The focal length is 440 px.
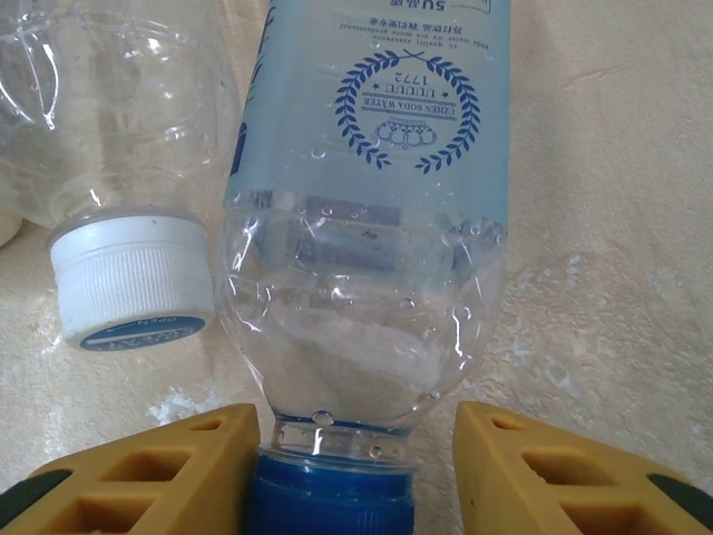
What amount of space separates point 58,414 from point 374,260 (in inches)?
3.91

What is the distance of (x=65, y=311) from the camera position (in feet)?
0.28

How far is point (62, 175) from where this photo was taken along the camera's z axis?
92mm

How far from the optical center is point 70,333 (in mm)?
83

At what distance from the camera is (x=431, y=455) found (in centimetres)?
11.6

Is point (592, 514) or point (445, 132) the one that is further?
point (445, 132)

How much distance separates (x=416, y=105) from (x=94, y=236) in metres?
0.07

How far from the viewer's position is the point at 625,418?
0.395 ft

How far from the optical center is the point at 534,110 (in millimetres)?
151

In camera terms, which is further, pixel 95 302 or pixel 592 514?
pixel 95 302

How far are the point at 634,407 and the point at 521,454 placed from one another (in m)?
0.07

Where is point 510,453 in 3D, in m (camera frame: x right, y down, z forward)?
(0.025, 0.030, 0.070)

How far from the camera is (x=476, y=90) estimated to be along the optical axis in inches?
3.48

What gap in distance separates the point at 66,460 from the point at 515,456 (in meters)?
0.07

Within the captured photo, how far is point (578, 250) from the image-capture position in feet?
0.45

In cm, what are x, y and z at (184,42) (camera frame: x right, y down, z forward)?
(-4.1, -5.4, 10.6)

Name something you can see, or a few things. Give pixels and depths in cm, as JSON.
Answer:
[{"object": "blue label", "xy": [379, 167], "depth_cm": 8.2}, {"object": "white cap", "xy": [134, 276], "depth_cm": 8.3}]

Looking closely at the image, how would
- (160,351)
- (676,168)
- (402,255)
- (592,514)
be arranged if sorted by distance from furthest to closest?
(676,168) → (160,351) → (402,255) → (592,514)
